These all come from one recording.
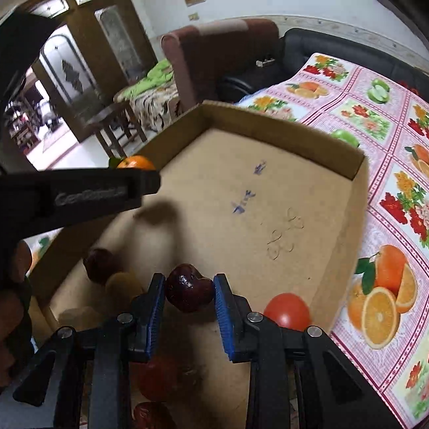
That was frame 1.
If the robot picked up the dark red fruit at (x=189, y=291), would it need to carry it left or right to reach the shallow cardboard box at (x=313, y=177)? right
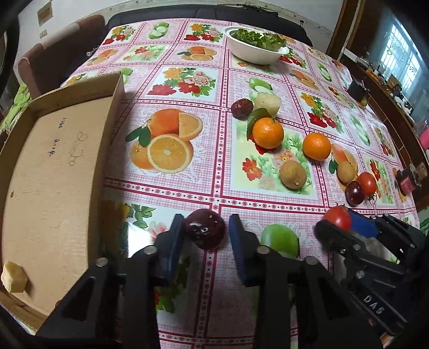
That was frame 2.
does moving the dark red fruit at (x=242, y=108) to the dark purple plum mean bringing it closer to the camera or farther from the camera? closer
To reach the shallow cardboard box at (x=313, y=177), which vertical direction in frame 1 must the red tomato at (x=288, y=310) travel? up
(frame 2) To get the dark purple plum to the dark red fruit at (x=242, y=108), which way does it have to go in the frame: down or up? up
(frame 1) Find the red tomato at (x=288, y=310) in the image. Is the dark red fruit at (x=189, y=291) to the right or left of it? left
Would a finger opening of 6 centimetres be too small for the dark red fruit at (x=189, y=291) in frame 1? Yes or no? no
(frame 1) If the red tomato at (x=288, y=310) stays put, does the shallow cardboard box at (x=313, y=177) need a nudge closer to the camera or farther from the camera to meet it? closer
